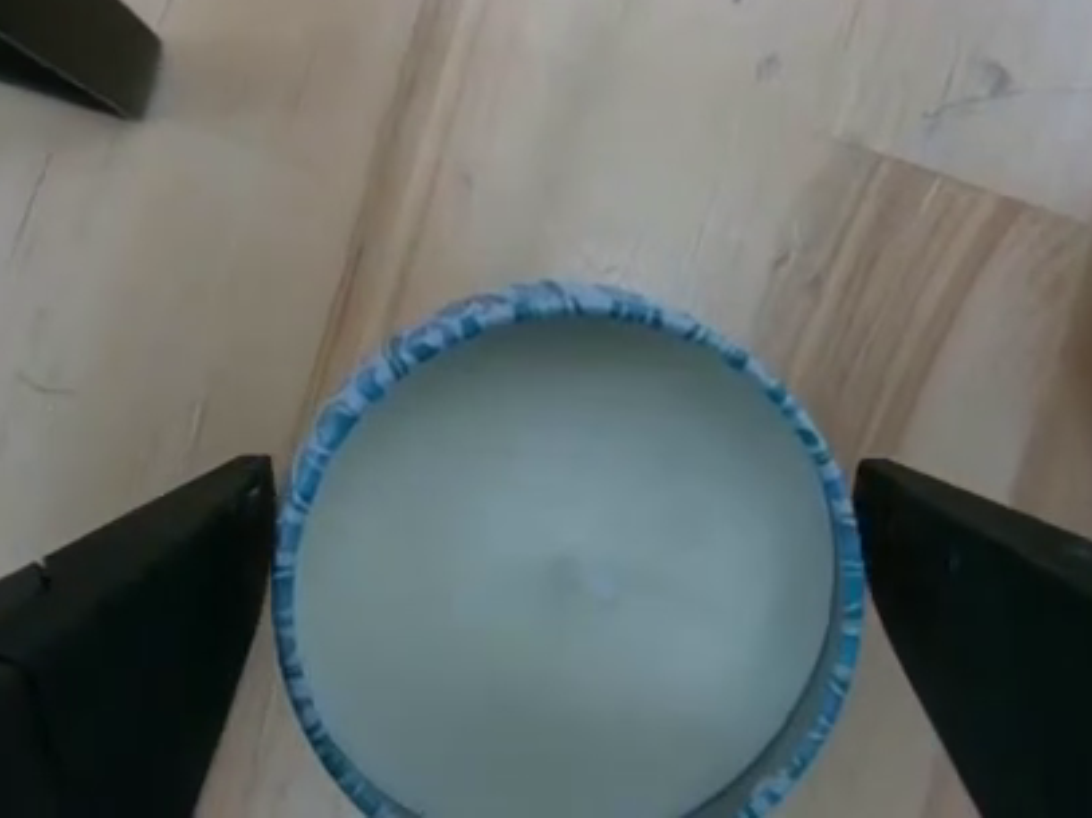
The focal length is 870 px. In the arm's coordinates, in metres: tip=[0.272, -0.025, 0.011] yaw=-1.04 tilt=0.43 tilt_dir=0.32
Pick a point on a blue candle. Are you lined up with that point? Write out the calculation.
Blue candle: at (564, 553)
Spot straight below the gripper: (573, 495)
Gap right in the picture ≈ -0.005 m
Gap up in the picture ≈ -0.004 m
Picture right, in the arm's axes = (cos(yaw), sin(yaw)) = (cos(-1.04), sin(-1.04)) = (0.506, -0.862)
Picture up, in the arm's axes = (-sin(yaw), cos(yaw)) = (0.862, 0.506)
Move = gap right × picture right + gap up × picture up = -0.005 × (0.506, -0.862) + (-0.004) × (0.862, 0.506) = (-0.006, 0.002) m
New position = tip + move = (0.272, -0.025) + (-0.006, 0.002) = (0.266, -0.023) m
Length of the move = √((-0.006)² + 0.002²) = 0.006 m
Lined up (within 0.02 m)? 0.006 < 0.02, so yes
